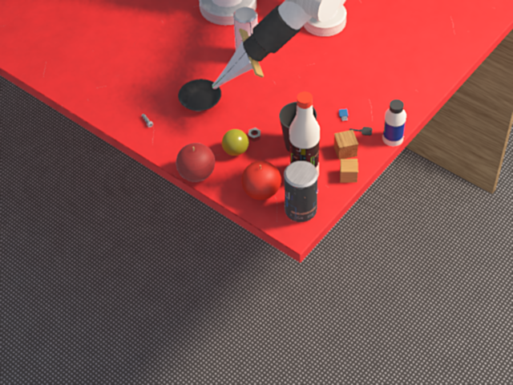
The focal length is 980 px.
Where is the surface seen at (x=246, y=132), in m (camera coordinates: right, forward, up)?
(-0.022, 2.140, 0.130)

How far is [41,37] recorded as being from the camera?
7.715 ft

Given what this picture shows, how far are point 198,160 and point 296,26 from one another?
33.6 centimetres

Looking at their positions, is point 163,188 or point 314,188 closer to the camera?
point 314,188

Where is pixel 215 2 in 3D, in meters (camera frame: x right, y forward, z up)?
(-0.099, 2.348, 0.454)

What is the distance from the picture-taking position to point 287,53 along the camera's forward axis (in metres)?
2.288

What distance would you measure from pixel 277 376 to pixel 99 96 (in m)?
0.923

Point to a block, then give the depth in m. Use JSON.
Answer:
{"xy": [345, 144], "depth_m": 2.055}

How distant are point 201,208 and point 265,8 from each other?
81.2 centimetres

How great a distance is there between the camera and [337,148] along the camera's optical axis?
2.069m

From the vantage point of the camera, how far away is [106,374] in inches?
104.87

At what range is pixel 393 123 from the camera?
6.710 ft

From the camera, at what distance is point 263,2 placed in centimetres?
240.2

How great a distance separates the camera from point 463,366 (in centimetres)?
264.1

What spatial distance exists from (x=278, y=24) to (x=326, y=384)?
42.75 inches

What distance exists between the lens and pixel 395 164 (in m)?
3.081

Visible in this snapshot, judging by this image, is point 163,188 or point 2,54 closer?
point 2,54
